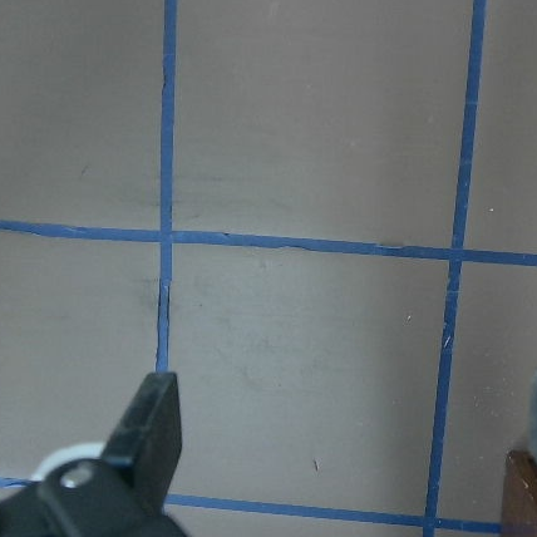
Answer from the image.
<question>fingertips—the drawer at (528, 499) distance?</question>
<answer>The gap is 35 cm.</answer>
